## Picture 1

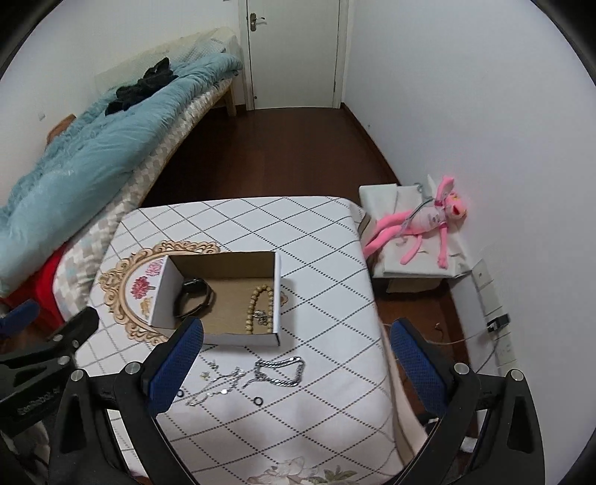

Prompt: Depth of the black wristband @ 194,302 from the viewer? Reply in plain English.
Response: Roughly 35.3 cm from the viewpoint.

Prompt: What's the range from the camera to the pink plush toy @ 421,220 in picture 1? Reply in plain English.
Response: Roughly 72.9 cm.

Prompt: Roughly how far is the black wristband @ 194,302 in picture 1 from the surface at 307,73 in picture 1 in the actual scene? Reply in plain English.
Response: Roughly 221.6 cm in a straight line.

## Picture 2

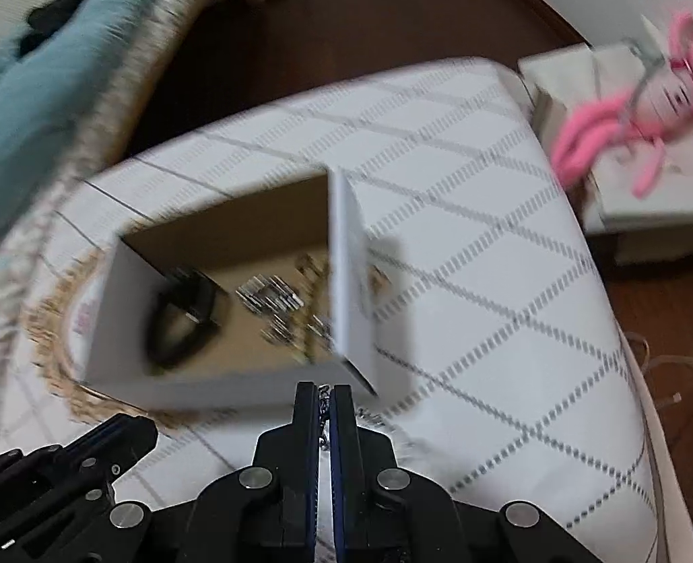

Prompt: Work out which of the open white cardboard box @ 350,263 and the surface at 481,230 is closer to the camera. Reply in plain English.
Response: The open white cardboard box @ 350,263 is closer.

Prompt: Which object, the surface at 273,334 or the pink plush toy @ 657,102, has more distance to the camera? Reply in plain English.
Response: Probably the pink plush toy @ 657,102.

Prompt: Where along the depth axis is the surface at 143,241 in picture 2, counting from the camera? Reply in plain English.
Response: 28.7 cm from the camera.

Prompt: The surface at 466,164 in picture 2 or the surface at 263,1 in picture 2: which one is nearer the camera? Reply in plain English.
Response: The surface at 466,164 in picture 2 is closest.

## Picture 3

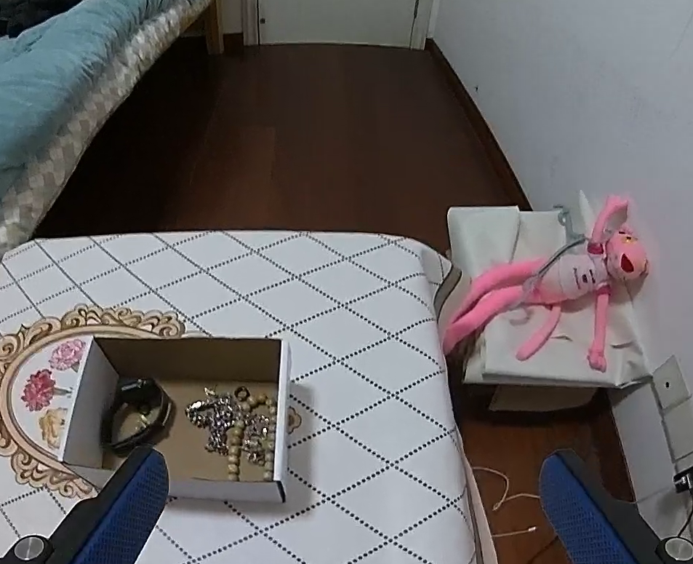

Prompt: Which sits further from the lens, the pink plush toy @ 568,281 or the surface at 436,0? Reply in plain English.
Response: The surface at 436,0, it's more distant.

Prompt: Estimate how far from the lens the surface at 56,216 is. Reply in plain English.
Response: 120.2 cm.

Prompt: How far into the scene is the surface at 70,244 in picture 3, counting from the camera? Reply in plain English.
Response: Somewhere near 52.0 cm.

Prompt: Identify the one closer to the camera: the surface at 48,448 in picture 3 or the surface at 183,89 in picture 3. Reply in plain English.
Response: The surface at 48,448 in picture 3.

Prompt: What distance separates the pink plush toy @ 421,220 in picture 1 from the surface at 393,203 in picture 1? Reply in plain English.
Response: Looks like 15.7 cm.

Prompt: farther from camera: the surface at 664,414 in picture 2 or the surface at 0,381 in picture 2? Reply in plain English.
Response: The surface at 664,414 in picture 2 lies farther out.

